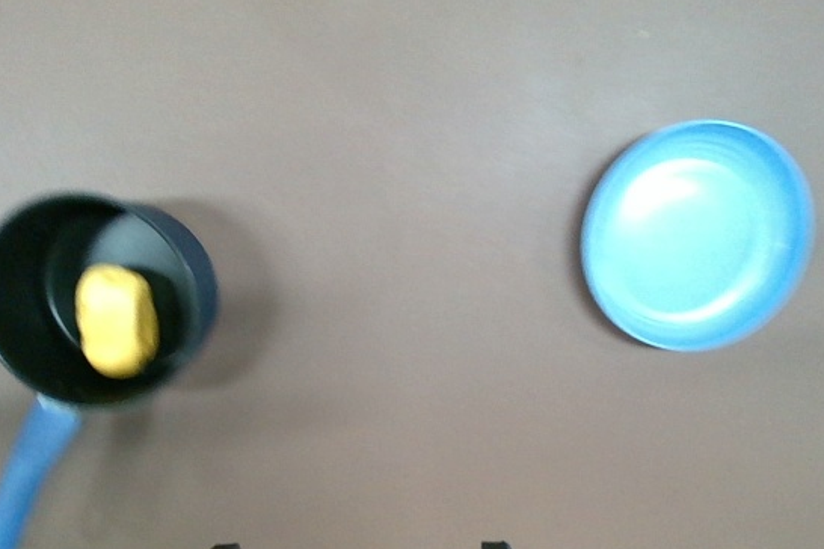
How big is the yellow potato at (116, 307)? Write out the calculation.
True size: about 9.5 cm
Edge pixels: (116, 266), (116, 377)
Apparent size = 377 - 266 = 111 px
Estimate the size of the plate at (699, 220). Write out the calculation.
True size: about 20.5 cm
Edge pixels: (581, 236), (812, 236)
Apparent size = 812 - 581 = 231 px
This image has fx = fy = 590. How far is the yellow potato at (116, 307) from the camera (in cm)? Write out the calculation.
Distance = focal length * true size / apparent size = 590 * 9.5 / 111 = 50.5 cm
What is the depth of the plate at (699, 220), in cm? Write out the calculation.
Distance = focal length * true size / apparent size = 590 * 20.5 / 231 = 52.4 cm
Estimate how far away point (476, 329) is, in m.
0.541
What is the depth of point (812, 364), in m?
0.554
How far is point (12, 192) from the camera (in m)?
0.506
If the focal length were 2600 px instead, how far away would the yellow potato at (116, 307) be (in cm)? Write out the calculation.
Distance = focal length * true size / apparent size = 2600 * 9.5 / 111 = 222.5 cm
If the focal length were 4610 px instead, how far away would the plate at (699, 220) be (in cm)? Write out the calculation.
Distance = focal length * true size / apparent size = 4610 * 20.5 / 231 = 409.1 cm
